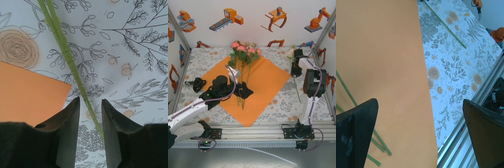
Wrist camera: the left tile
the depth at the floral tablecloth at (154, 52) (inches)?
Around 5.2 inches.
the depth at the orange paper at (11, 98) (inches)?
Around 6.0 inches.
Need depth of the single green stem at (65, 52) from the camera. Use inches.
Around 5.1 inches.
